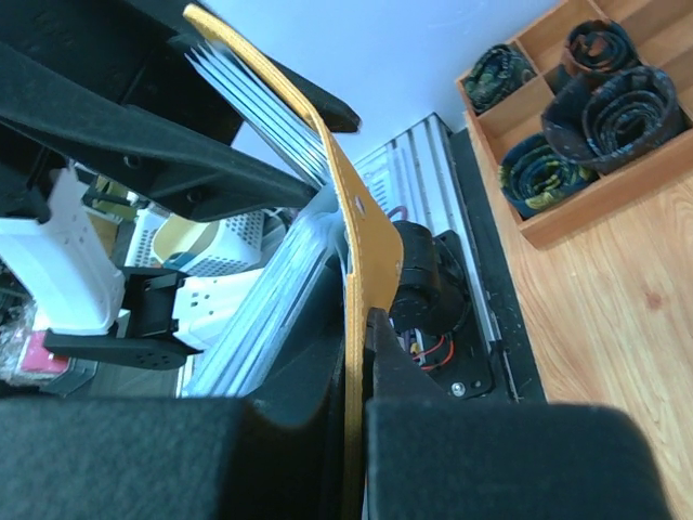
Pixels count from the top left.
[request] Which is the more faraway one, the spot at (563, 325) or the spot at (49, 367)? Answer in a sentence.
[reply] The farther one is the spot at (49, 367).
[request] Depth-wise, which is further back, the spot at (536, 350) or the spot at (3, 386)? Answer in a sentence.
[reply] It's the spot at (3, 386).
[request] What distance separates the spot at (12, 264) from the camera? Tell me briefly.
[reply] Depth: 35.8 centimetres.
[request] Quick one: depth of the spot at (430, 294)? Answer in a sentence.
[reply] It's roughly 41.6 centimetres from the lens.
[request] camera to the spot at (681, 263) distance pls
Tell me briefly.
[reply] About 37.7 centimetres.
